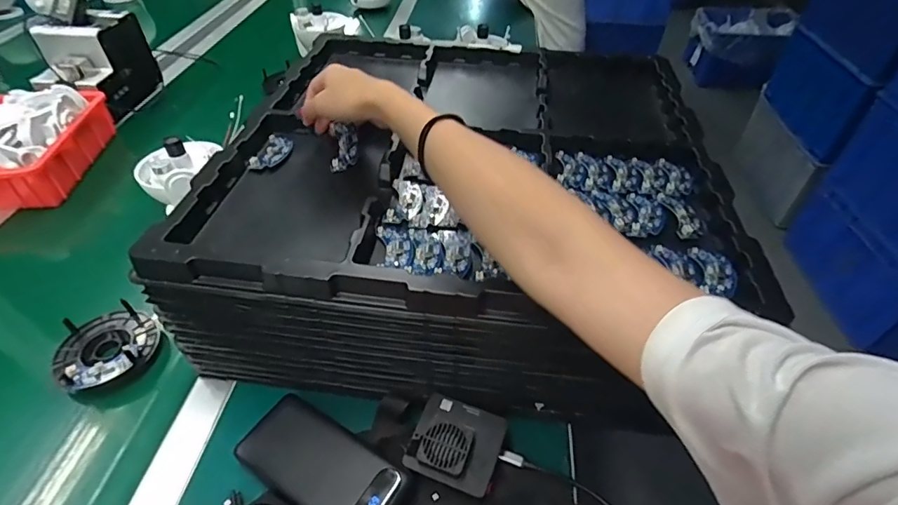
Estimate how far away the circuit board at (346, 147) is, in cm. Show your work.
Edges: (340, 122), (340, 172)
Actual span ≈ 5.6 cm
Span in pixels = 172 − 122 = 50 px
Focal length ≈ 470 px
Depth = focal length × actual span ÷ span in pixels = 470 × 5.6 ÷ 50 = 52.6 cm
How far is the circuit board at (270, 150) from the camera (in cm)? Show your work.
Edges: (286, 136), (255, 170)
Actual span ≈ 5.2 cm
Span in pixels = √((286 − 255)² + (170 − 136)²) = 46 px
Depth = focal length × actual span ÷ span in pixels = 470 × 5.2 ÷ 46 = 53.1 cm
